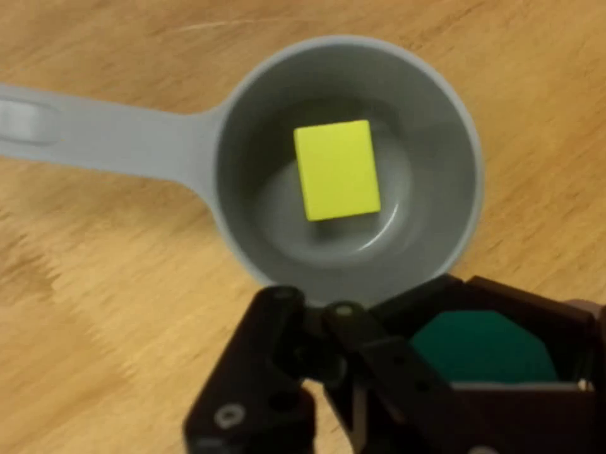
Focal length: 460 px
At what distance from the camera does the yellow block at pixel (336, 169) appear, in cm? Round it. Around 16 centimetres.
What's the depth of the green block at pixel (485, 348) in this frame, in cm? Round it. 11 centimetres, roughly.
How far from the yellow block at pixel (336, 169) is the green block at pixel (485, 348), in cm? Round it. Close to 8 centimetres.
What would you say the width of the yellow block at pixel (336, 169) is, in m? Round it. 0.03 metres wide.
